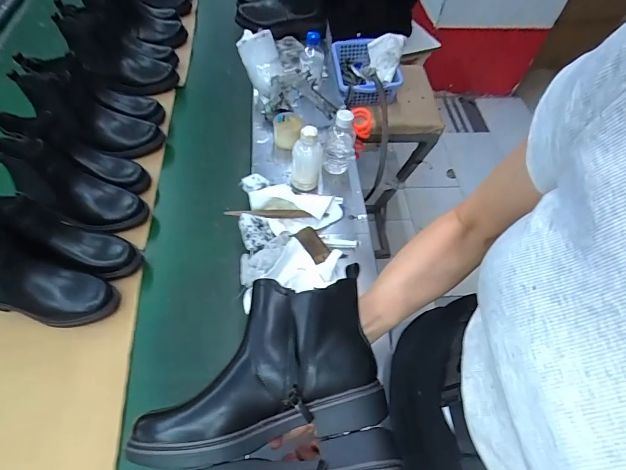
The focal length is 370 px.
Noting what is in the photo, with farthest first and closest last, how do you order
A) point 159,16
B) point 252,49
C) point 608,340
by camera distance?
point 159,16 → point 252,49 → point 608,340

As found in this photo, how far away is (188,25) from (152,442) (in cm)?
130.4

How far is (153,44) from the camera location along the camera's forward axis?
3.491 ft

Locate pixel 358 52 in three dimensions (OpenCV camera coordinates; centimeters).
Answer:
(13.5, -53.4, 114.5)

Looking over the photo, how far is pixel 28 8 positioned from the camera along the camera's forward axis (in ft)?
3.657

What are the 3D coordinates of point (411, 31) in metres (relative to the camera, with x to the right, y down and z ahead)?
(0.383, -0.782, 1.514)

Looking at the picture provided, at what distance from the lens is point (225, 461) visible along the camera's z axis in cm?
30.2

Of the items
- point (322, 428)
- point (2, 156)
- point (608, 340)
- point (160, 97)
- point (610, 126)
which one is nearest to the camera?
point (608, 340)

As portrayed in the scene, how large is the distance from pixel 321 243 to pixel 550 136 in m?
0.437

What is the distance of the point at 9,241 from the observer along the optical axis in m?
0.555

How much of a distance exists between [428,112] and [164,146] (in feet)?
2.371

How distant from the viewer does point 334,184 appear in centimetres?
81.4

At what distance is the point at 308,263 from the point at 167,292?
0.892ft

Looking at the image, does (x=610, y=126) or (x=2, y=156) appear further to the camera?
(x=2, y=156)

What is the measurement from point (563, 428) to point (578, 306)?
0.221ft

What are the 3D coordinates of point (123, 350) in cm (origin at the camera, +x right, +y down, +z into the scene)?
(-30.7, 19.0, 57.5)

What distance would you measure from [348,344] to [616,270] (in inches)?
9.04

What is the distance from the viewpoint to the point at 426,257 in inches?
16.37

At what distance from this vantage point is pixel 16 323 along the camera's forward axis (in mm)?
591

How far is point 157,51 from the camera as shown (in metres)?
1.049

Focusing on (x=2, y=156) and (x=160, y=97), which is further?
(x=160, y=97)

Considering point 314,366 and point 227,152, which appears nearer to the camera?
point 314,366

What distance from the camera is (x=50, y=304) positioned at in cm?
58.6
